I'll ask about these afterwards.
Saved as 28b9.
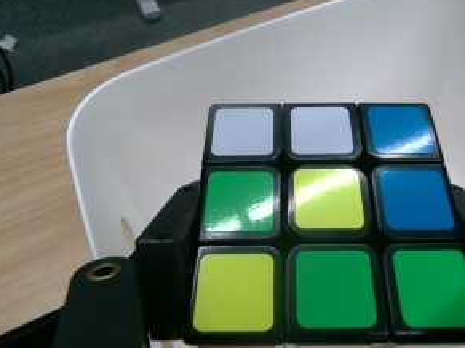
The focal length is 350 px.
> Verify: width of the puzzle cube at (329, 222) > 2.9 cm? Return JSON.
{"result": true}
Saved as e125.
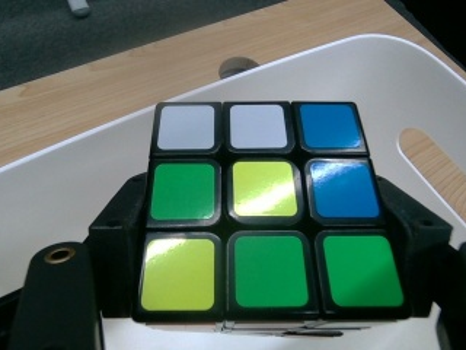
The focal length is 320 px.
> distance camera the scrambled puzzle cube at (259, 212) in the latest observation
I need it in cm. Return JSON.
{"result_cm": 7.8}
